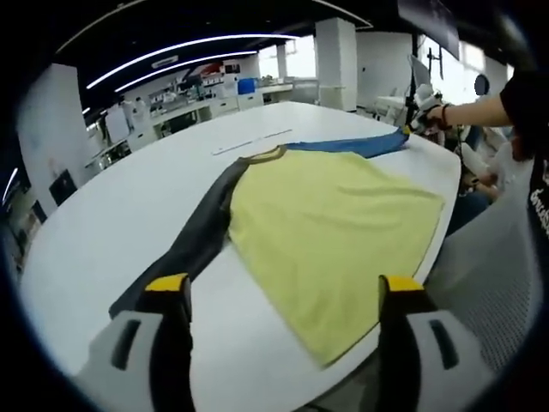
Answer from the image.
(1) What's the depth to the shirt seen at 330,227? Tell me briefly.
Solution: Its depth is about 26.1cm.
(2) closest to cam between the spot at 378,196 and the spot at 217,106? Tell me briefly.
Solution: The spot at 378,196 sits closer.
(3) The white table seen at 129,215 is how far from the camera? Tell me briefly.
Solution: 32.6cm.
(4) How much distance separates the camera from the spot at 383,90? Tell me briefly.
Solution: Around 368.6cm.
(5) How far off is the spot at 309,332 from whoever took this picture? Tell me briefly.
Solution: I'd say 15.1cm.
